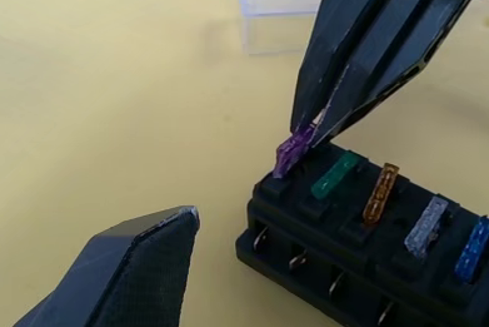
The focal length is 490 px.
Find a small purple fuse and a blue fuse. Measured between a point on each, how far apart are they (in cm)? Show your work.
Small purple fuse: pixel (295, 147), depth ≈ 16.2 cm
Blue fuse: pixel (484, 228), depth ≈ 14.6 cm
Difference across the image ≈ 6.2 cm
Depth difference = 16.2 − 14.6 = 1.6 cm
Distance = √(difference across the image² + depth difference²) = √(6.2² + 1.6²) = 6.4 cm
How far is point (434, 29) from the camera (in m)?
0.139
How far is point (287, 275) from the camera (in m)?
0.164
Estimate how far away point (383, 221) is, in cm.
15.3
